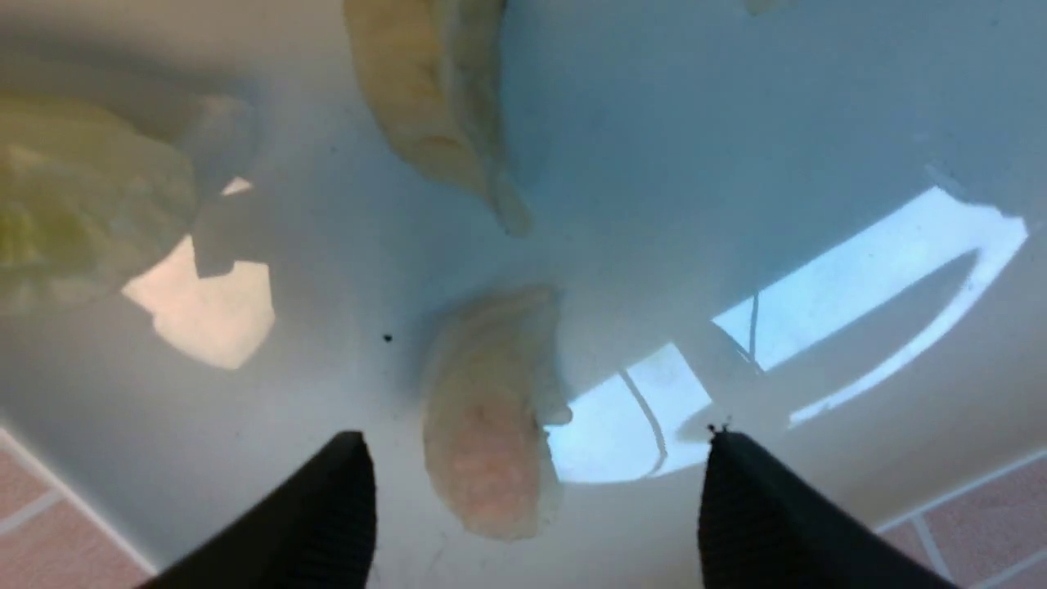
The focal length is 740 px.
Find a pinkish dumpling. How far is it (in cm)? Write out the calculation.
Position in the image: (487, 417)
Edges: (482, 298), (505, 540)
Apparent size = √((505 − 482)² + (540 − 298)²) = 243 px
Actual size ≈ 4.5 cm
Distance from the camera = focal length × actual size ÷ apparent size = 740 × 4.5 ÷ 243 = 13.7 cm
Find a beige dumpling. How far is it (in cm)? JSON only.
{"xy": [434, 98], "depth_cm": 10.1}
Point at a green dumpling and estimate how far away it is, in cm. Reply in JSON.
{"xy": [74, 204], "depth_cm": 9.9}
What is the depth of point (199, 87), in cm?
11.0
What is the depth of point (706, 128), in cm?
12.9
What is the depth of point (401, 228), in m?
0.126
